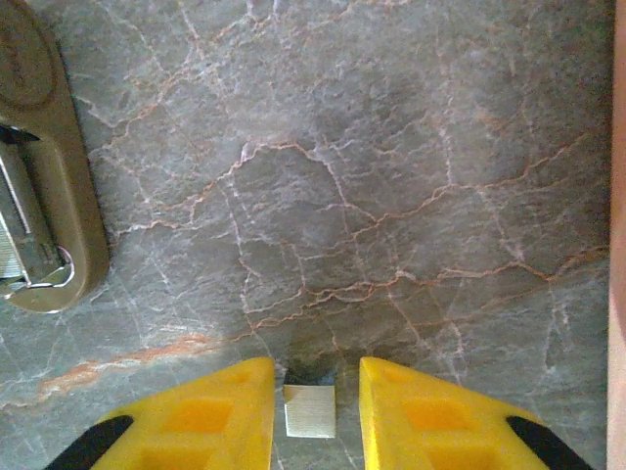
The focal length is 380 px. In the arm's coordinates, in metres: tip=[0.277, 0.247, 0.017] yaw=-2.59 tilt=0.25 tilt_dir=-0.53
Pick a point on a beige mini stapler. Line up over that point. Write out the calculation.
Beige mini stapler: at (53, 244)
Where the gripper would land: (318, 375)
Offset right in the picture ~ -0.056 m
Offset up in the picture ~ 0.035 m
Picture right, in the arm's axes = (cos(yaw), sin(yaw)) = (cos(-2.59), sin(-2.59)) = (-0.852, -0.524)
Picture up, in the arm's axes = (-sin(yaw), cos(yaw)) = (0.524, -0.852)
Move = offset right * picture right + offset up * picture up = -0.056 * (-0.852, -0.524) + 0.035 * (0.524, -0.852) = (0.066, 0.000) m
Goal = tip + move = (0.277, 0.247) + (0.066, 0.000) = (0.343, 0.247) m
Distance to move = sqrt(0.066**2 + 0.000**2) = 0.066 m
Lined up to begin with (within 0.02 m)? 0.066 >= 0.02, so no
